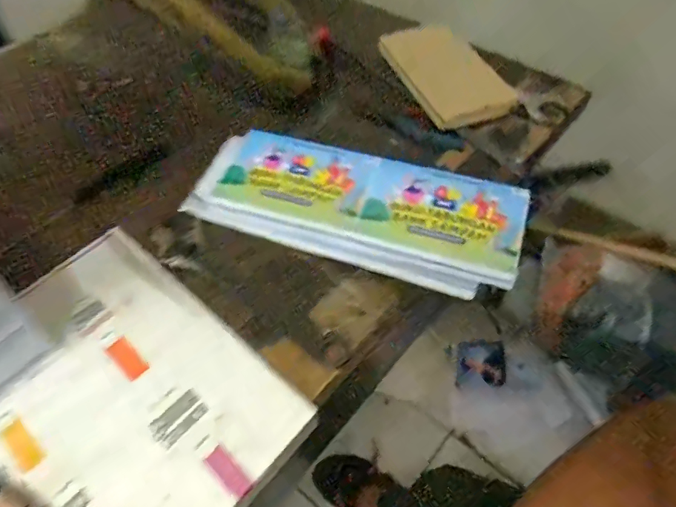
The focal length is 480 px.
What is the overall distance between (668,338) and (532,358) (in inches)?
10.26

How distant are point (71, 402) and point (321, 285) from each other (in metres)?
0.23

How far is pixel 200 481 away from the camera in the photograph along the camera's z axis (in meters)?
0.35

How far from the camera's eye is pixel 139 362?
0.41 meters

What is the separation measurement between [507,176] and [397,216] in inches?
5.91

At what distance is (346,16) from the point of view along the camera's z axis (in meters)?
0.65

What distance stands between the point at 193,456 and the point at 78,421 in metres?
0.10

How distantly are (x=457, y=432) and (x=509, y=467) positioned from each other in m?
0.12

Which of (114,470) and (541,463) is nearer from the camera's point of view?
(114,470)

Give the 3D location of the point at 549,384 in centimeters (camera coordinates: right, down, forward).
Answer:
(45.4, 28.1, 102.8)

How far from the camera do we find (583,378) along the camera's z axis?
1030mm

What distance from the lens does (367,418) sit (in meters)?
1.13

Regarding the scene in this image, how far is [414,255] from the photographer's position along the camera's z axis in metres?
0.45

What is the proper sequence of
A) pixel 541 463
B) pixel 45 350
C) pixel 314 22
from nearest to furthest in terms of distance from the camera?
1. pixel 45 350
2. pixel 314 22
3. pixel 541 463

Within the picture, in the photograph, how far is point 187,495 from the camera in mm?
350

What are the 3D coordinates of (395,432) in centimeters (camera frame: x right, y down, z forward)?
(13.3, 41.6, 111.3)

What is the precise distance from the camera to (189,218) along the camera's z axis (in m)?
0.48

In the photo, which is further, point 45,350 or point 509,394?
point 509,394

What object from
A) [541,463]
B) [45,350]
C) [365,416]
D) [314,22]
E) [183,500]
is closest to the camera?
[183,500]

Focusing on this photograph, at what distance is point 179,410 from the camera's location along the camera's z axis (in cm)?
38.0

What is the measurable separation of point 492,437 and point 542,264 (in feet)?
1.29

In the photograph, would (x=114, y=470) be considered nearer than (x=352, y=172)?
Yes

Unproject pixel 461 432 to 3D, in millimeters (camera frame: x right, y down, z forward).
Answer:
(277, 401, 1074)
